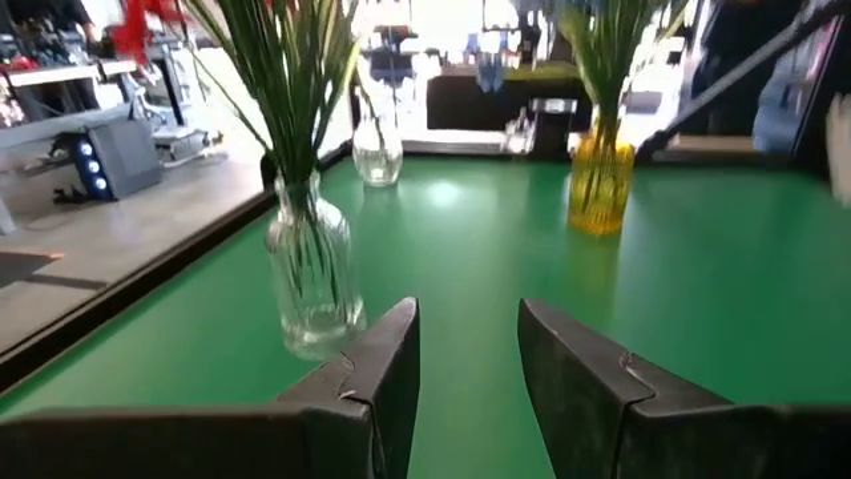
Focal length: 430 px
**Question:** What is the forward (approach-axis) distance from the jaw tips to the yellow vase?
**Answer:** 35.7 centimetres

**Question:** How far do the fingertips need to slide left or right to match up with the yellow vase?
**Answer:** 17.0 centimetres right

